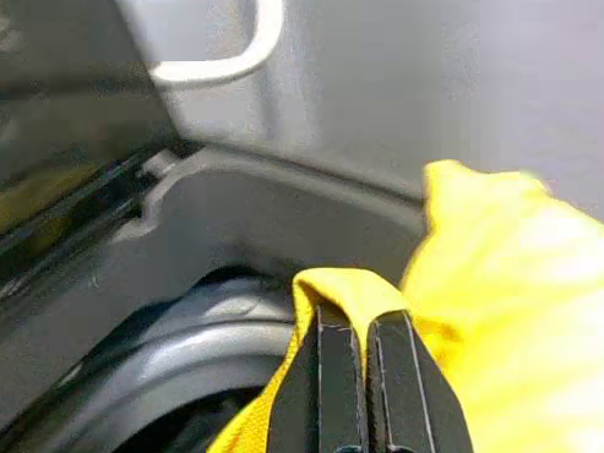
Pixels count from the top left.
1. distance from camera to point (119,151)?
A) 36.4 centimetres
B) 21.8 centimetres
A
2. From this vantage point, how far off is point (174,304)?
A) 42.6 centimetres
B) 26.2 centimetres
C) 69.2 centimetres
A
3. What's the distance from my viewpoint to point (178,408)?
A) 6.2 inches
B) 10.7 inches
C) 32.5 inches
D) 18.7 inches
D
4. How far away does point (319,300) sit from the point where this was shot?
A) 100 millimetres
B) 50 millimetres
A
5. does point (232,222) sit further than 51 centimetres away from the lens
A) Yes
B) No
B
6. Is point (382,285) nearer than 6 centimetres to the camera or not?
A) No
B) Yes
A
